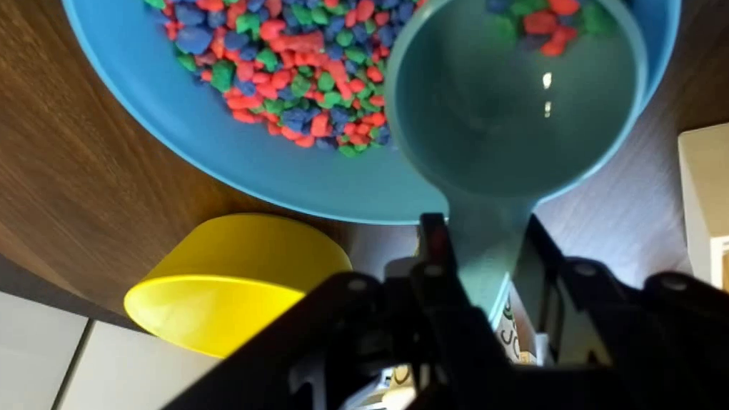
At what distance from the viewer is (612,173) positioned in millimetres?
300

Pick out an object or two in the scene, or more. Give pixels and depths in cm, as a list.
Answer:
- substance [293,48]: 21.4 cm
- blue measuring spoon [501,141]: 15.1 cm

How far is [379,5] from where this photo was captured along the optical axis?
0.199 m

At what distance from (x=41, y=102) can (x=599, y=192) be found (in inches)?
12.98

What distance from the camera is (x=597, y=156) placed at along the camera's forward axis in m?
0.130

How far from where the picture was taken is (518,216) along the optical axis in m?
0.142

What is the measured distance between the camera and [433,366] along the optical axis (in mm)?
99

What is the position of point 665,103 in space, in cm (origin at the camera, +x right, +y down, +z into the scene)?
(14.6, -4.9, 24.8)

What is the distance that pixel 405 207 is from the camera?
242mm

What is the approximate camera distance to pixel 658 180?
299 mm

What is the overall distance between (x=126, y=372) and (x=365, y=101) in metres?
1.857

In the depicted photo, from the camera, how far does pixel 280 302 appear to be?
43.6cm

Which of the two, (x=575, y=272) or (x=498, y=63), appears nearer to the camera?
(x=575, y=272)

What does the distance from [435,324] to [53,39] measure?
0.251 meters

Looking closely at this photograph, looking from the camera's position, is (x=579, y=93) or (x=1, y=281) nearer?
(x=579, y=93)

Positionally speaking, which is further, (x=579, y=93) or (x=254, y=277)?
(x=254, y=277)

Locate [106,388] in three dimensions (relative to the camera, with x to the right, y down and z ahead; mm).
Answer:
(-836, 595, 1749)

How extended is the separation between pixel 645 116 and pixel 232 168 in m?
0.202
